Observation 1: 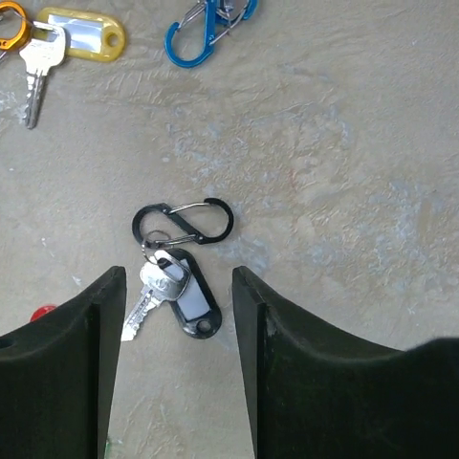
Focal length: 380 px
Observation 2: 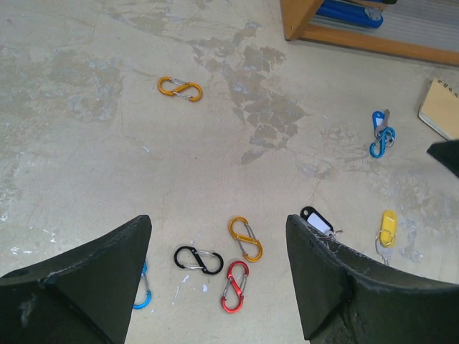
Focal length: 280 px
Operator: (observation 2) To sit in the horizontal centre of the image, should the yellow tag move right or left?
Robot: left
